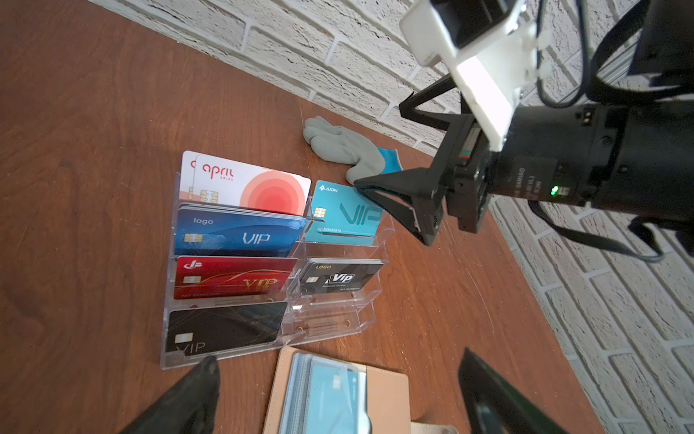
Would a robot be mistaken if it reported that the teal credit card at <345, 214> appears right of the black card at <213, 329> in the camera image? No.
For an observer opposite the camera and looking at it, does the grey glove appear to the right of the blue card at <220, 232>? No.
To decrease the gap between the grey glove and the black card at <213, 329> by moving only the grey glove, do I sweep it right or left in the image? Left.
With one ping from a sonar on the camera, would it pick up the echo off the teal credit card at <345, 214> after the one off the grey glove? No.
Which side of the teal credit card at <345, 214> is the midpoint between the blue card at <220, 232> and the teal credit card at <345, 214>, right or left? Left.
